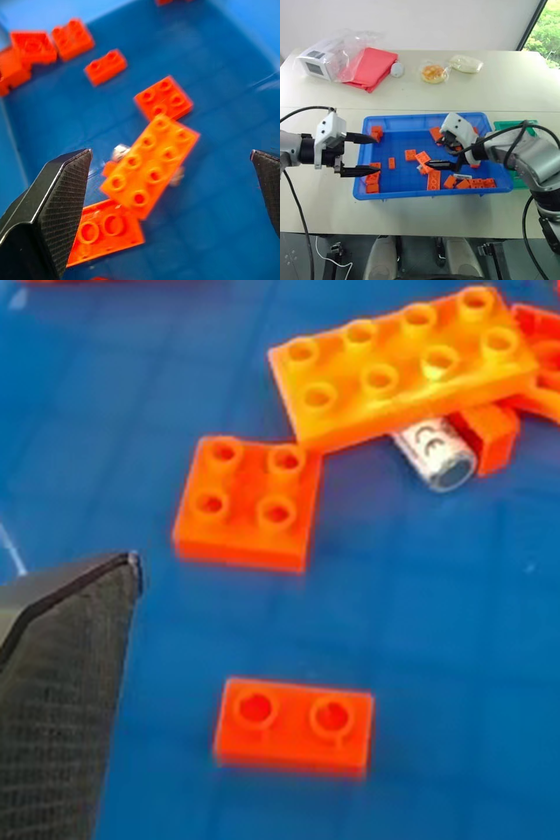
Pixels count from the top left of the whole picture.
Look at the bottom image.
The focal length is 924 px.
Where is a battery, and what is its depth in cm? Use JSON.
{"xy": [433, 453], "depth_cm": 22.2}
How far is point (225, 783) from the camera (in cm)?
18.2
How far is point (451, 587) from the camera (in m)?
0.210
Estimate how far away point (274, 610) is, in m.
0.205
